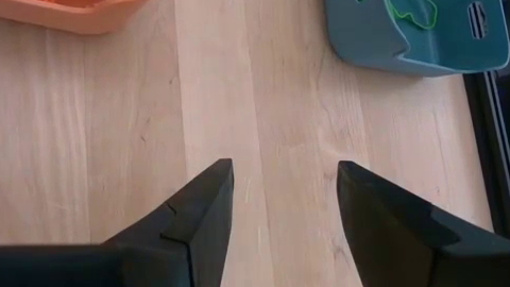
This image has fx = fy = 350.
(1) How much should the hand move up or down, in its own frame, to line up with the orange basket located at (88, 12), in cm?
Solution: up: 4.7
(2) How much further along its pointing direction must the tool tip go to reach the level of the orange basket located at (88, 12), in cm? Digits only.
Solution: 3.8
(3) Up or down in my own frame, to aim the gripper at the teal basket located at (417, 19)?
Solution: up
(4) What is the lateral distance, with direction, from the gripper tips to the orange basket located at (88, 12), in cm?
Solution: left: 7.3
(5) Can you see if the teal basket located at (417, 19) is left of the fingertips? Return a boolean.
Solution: False
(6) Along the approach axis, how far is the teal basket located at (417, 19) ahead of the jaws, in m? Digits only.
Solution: 0.230
